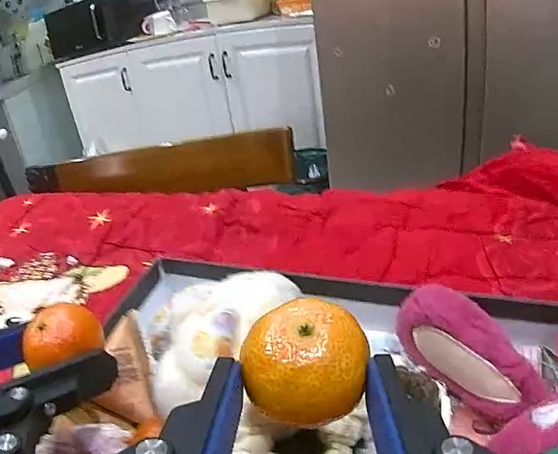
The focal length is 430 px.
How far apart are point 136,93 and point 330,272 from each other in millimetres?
1717

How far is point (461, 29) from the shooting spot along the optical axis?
2.995ft

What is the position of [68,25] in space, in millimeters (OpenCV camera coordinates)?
(-985, -944, 1672)

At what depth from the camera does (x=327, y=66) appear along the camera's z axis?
1092mm

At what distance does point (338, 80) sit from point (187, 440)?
1.129m

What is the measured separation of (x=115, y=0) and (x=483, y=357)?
1.961 meters

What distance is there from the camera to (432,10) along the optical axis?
91.3 cm

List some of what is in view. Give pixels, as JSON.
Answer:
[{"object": "tray", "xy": [503, 311]}]

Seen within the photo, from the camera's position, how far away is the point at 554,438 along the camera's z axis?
0.392 ft

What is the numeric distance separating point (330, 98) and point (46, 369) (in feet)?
3.643

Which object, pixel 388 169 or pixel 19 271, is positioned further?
pixel 388 169

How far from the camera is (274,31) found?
147.4 centimetres

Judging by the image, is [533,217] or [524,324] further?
[533,217]

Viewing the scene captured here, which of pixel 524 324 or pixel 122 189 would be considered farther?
pixel 122 189

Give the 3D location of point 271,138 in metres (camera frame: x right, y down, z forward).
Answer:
(-0.010, -0.110, 0.529)

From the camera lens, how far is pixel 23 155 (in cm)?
186.3

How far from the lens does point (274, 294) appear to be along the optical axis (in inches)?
7.97

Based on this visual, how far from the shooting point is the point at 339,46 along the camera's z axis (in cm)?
104.8
